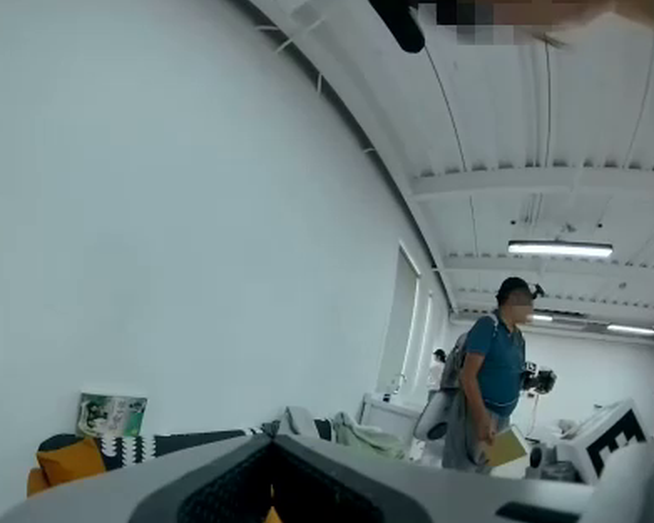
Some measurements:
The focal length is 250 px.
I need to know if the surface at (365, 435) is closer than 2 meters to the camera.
Yes

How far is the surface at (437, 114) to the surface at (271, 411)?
2.38 meters

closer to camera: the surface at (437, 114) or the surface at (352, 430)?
The surface at (352, 430)

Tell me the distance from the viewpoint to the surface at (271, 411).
1.08 meters

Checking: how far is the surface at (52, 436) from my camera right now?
0.33 meters

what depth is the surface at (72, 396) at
0.42 meters

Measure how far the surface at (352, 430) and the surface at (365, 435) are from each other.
0.09 meters

